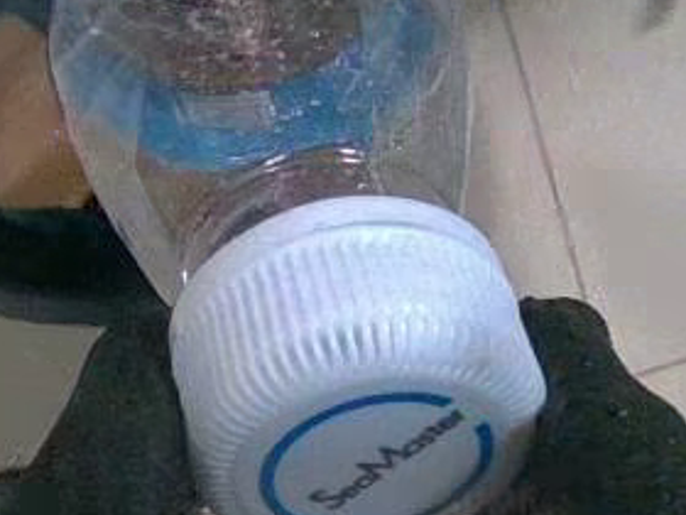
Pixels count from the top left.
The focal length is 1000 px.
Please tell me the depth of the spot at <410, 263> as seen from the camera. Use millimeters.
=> ~74 mm.
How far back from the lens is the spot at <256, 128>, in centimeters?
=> ~9.5 cm.
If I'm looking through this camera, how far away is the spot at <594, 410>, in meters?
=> ~0.075 m.
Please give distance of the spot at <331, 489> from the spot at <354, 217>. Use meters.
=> ~0.022 m.
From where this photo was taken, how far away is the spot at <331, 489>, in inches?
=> ~3.1 in.
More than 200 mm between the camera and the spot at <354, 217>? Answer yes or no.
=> No.
